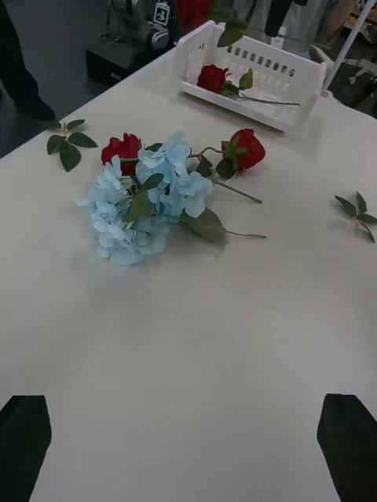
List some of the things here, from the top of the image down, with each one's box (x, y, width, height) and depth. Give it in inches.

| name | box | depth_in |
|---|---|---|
| white plastic basket | [174, 21, 152, 112] | 35.9 |
| red rose | [197, 64, 31, 29] | 30.8 |
| green leaf sprig | [47, 119, 50, 53] | 23.5 |
| red rose | [230, 129, 35, 43] | 24.6 |
| red rose | [101, 133, 38, 43] | 20.8 |
| light blue hydrangea flower | [136, 133, 77, 84] | 18.4 |
| light blue hydrangea flower | [76, 156, 93, 109] | 17.0 |
| green leaf sprig | [335, 191, 42, 52] | 25.5 |
| green leaf sprig | [181, 208, 85, 35] | 20.5 |

